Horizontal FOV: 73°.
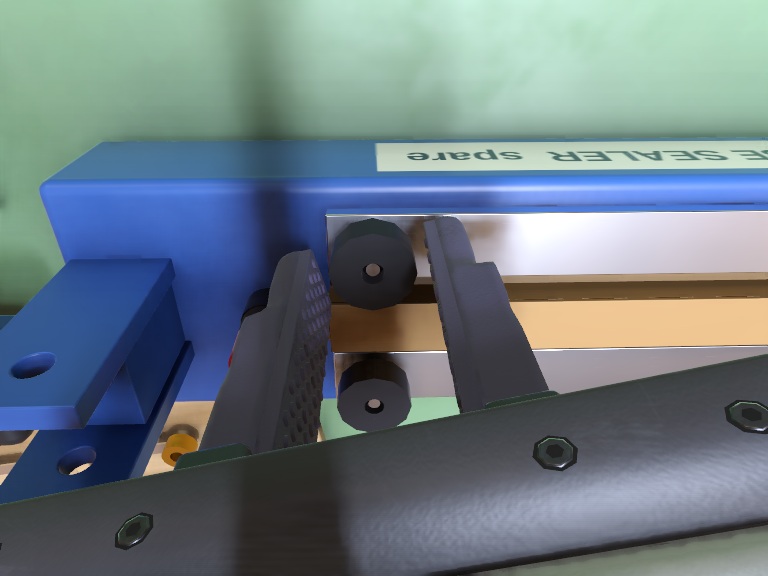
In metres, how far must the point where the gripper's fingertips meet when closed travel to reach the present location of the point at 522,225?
0.046

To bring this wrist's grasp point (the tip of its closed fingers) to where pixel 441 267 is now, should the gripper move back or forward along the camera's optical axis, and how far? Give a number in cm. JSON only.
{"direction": "back", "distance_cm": 3.0}

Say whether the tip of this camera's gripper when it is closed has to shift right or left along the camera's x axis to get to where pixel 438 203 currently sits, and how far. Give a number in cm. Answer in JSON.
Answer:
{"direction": "right", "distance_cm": 1.9}

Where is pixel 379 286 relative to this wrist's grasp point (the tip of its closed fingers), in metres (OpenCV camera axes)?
(0.001, 0.007, -0.004)

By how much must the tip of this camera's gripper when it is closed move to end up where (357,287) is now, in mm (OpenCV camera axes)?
(-5, 7, -4)

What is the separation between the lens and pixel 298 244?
0.544 feet

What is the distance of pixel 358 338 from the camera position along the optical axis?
0.170m

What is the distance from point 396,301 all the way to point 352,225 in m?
0.025

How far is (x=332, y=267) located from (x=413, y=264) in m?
0.023

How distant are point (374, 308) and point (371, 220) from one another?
0.026 meters

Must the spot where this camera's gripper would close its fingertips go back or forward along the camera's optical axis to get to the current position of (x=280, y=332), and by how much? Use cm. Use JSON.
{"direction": "back", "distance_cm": 3.7}

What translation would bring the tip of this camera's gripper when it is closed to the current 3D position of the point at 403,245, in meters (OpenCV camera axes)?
(0.008, -0.005, -0.010)

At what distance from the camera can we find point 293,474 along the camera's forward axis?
0.210 feet

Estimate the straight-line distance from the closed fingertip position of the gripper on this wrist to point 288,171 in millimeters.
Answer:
41

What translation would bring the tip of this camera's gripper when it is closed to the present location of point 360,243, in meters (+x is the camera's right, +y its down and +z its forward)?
(-0.004, -0.005, -0.011)

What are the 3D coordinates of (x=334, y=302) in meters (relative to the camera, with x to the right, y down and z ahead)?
(-0.016, 0.005, 0.164)

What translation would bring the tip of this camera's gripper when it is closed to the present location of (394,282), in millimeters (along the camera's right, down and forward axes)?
(6, 5, -4)

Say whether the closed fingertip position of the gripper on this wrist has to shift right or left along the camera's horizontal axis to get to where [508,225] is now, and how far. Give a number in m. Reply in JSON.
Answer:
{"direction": "right", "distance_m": 0.040}

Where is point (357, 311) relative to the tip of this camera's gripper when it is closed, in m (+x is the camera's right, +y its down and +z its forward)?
(-0.006, 0.014, 0.012)

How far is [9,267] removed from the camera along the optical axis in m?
0.223
